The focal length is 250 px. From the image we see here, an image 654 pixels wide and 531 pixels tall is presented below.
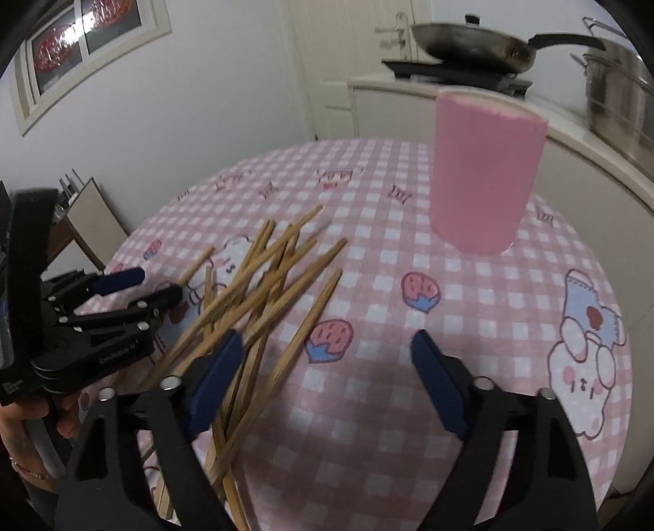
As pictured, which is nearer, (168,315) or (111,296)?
(168,315)

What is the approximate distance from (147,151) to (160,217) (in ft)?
4.019

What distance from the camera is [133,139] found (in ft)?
3.129

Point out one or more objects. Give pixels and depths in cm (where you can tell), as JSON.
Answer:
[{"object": "frying pan", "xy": [474, 45]}, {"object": "pink cup", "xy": [484, 172], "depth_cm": 12.1}, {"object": "white counter", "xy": [572, 139]}]

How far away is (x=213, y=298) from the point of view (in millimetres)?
179

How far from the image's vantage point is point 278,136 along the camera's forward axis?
4.894ft

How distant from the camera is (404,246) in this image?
18.3 cm

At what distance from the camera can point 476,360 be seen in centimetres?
11.7

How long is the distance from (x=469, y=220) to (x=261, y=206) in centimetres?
19.6

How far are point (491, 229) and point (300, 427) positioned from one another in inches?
6.75

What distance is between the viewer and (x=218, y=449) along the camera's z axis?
0.098 metres

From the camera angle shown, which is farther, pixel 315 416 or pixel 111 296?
pixel 111 296

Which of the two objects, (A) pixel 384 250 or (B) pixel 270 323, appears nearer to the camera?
(B) pixel 270 323

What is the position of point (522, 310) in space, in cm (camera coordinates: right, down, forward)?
(13.0, 2.9, 12.8)

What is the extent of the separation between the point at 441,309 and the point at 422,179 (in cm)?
15.7

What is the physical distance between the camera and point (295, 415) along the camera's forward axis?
11.6 cm

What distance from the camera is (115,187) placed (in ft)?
3.342

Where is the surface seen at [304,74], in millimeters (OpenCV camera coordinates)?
(-128, -1173, 1221)
